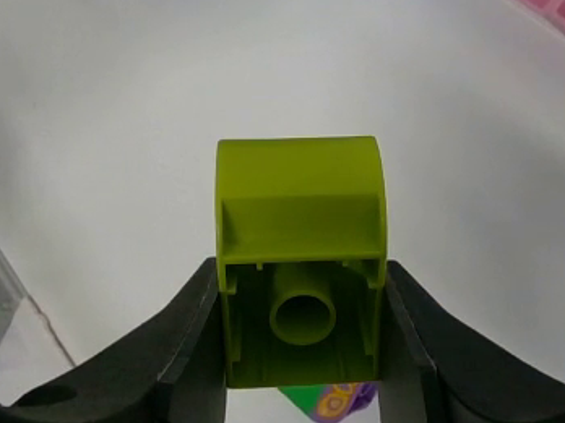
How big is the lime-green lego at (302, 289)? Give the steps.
Real span ≈ 5.1 cm
Edge pixels: (299, 140), (305, 383)
Apparent span = √((305 - 299)² + (383 - 140)²) = 243 px
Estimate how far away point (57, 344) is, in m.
0.554
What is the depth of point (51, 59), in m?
0.575
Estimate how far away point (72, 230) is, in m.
0.550
